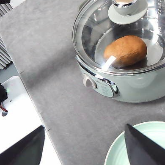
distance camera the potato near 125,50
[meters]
0.388
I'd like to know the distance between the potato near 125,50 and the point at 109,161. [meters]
0.223
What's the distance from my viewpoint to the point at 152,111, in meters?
0.413
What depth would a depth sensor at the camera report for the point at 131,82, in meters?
0.337
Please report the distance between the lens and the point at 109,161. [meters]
0.369
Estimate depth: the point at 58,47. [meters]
0.602
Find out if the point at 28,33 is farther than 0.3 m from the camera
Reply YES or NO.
YES
